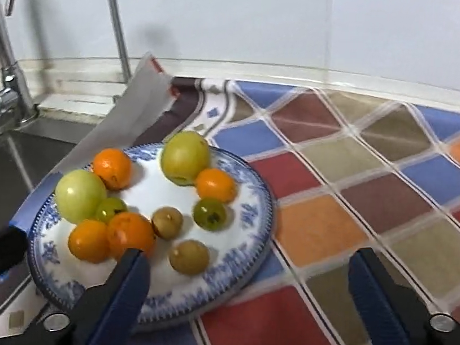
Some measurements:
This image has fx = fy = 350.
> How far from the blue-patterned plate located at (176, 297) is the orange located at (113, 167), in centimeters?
15.0
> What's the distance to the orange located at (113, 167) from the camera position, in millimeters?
314
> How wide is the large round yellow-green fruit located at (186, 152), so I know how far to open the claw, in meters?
0.050
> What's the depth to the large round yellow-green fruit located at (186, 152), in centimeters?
30.9
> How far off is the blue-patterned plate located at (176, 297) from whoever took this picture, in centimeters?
22.1
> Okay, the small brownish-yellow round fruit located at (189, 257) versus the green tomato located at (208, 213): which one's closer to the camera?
small brownish-yellow round fruit
